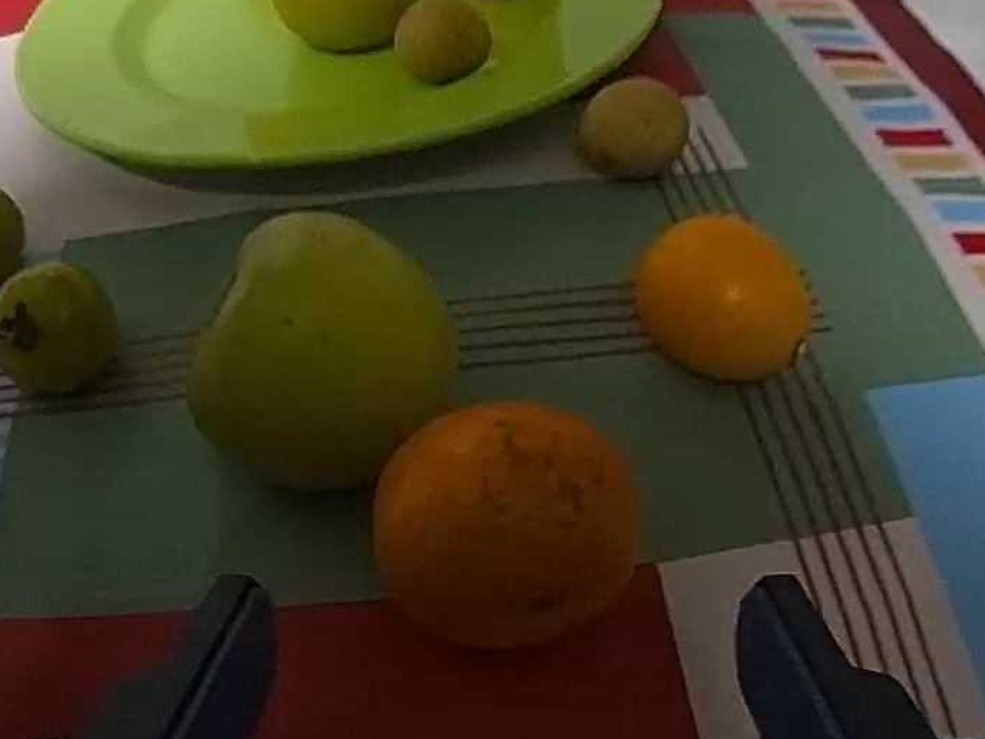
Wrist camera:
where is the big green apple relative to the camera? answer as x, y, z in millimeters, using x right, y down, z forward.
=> (-29, 3, 138)
